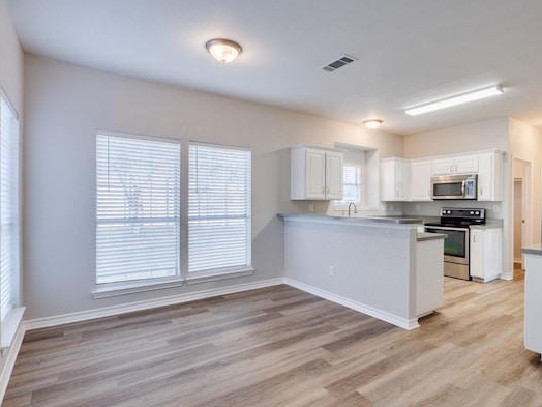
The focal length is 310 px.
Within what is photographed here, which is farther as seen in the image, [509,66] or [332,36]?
[509,66]

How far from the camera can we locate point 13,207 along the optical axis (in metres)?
2.90

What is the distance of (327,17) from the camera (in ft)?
8.18

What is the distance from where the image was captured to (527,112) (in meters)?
4.83

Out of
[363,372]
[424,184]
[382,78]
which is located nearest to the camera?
[363,372]

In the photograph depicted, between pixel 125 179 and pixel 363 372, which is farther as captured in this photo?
pixel 125 179

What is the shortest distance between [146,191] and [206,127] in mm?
1164

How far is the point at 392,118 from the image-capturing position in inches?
213

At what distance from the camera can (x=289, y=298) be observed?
4.17 m

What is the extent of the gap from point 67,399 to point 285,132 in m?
4.10

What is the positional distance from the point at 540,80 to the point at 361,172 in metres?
3.23

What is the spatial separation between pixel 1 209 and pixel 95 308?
1532 millimetres

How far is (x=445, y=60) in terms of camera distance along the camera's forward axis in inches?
125

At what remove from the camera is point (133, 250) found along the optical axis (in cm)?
377

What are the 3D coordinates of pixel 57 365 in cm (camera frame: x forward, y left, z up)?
(253, 171, -130)

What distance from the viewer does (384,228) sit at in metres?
3.38

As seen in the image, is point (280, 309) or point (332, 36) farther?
point (280, 309)

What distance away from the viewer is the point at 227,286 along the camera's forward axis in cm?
441

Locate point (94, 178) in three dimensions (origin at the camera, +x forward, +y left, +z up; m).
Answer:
(3.53, 1.97, 0.28)

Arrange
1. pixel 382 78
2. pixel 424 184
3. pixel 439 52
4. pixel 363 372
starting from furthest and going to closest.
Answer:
pixel 424 184 → pixel 382 78 → pixel 439 52 → pixel 363 372

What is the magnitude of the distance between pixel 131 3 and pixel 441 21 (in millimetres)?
2449

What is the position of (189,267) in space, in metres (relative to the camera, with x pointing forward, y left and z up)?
(4.13, 1.07, -0.85)

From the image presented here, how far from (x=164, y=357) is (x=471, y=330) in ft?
9.78
